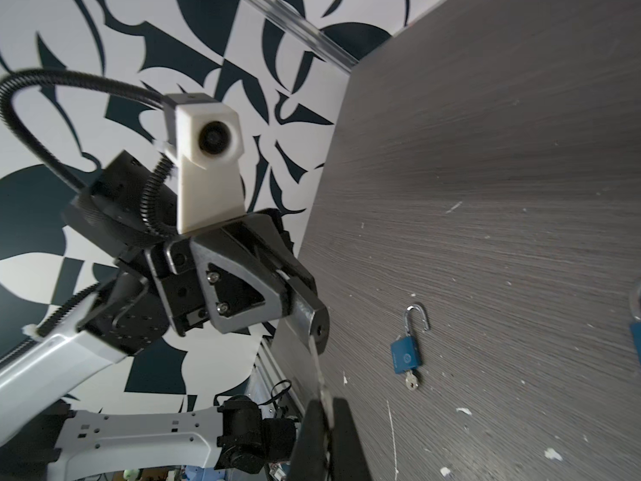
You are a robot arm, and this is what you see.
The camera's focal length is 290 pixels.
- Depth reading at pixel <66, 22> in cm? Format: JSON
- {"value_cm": 56.0}
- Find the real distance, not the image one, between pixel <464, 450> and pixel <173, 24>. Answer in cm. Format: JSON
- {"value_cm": 85.0}
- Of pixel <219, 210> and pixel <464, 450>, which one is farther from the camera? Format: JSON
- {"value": "pixel <464, 450>"}
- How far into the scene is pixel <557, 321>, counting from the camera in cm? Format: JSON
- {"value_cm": 23.6}
